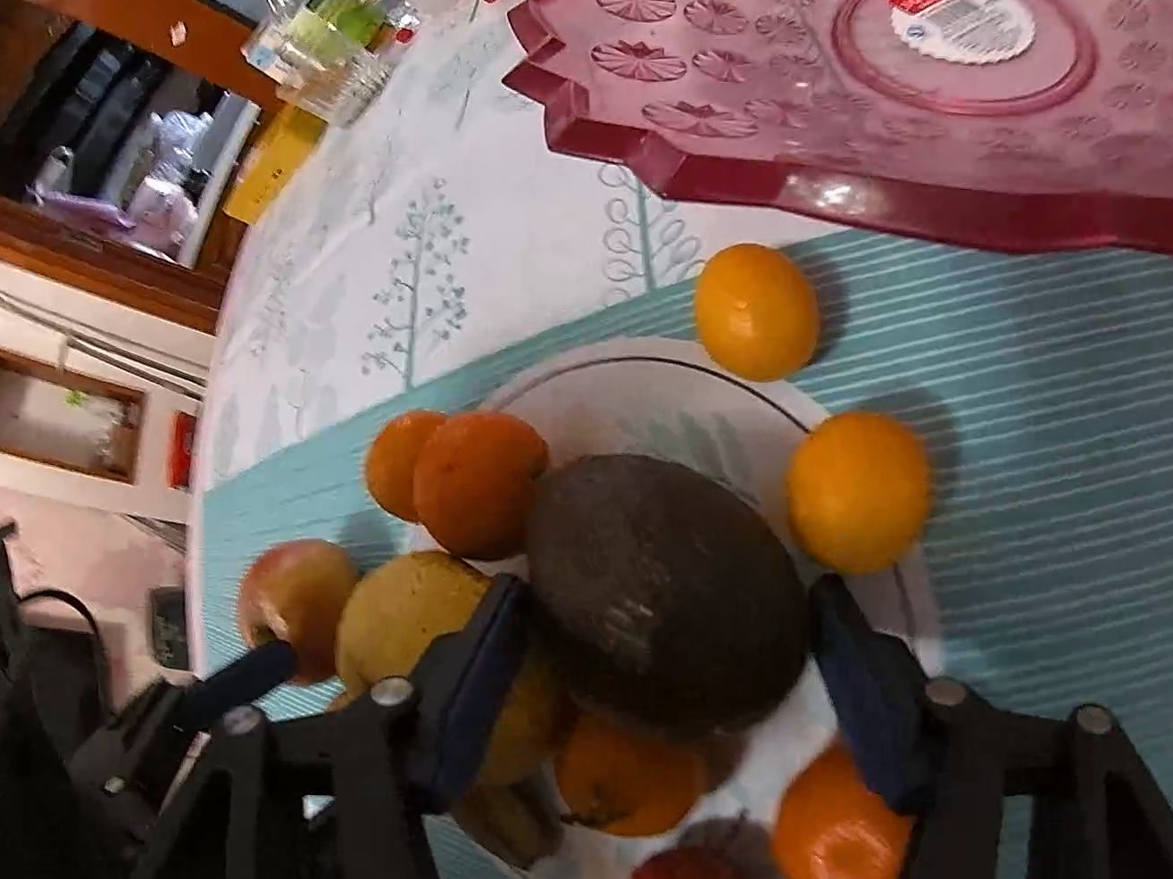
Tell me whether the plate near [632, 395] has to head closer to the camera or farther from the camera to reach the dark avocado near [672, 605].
Closer
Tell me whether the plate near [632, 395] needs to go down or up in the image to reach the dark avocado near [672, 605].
Down
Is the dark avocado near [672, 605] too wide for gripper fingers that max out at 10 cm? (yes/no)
No
